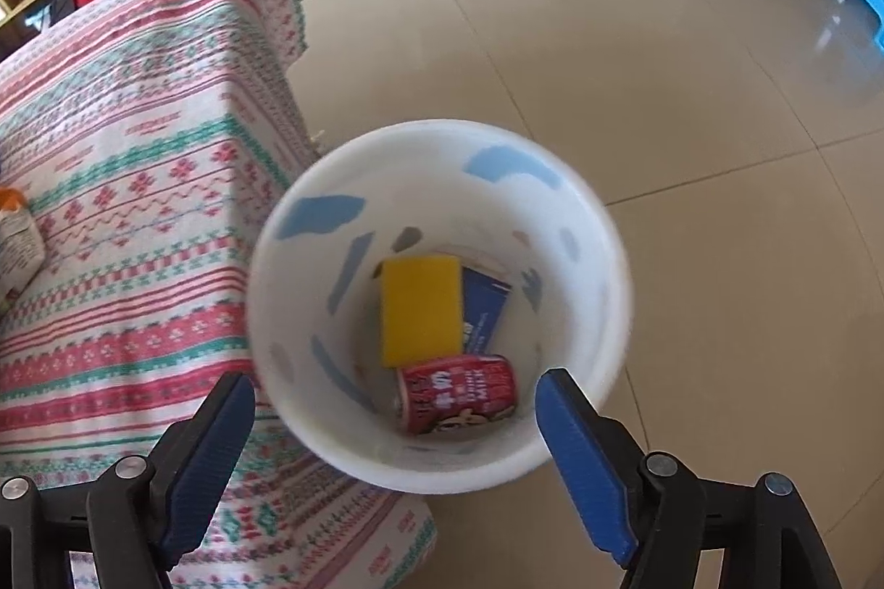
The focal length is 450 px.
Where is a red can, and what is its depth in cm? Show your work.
Position in the image: (456, 391)
Edges: (449, 357), (461, 427)
Size in pixels = √((461 - 449)² + (427 - 357)²) = 71 px
Actual size ≈ 5.0 cm
Distance from the camera = focal length · actual size / size in pixels = 450 · 5.0 / 71 = 31.7 cm
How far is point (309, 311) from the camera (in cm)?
26.9
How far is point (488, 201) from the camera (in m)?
0.279
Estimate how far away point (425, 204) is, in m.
0.297
